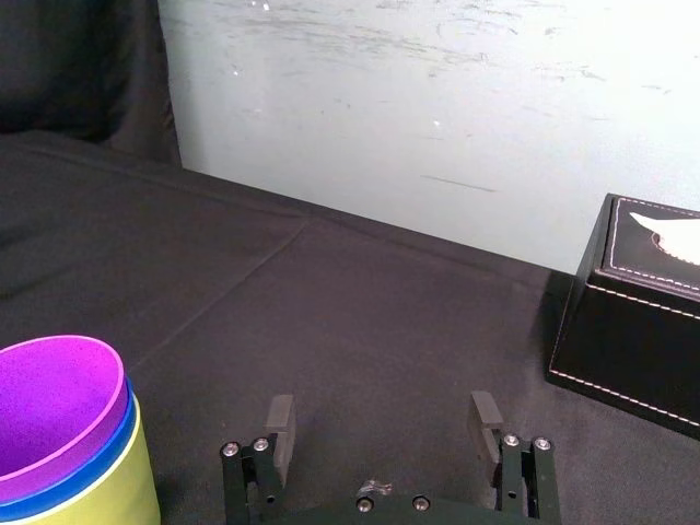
Prompt: Checking: how far is the spot at column 655, row 57 from my camera right now? (Unit: cm) A rough figure will do.
Response: Maybe 50 cm.

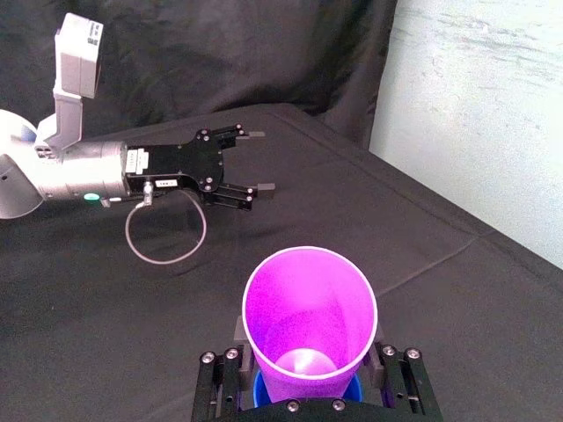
Prompt: Checking: how far is the spot at column 430, row 307 from my camera right now? (Unit: cm) A rough figure will do.
Response: Maybe 36 cm.

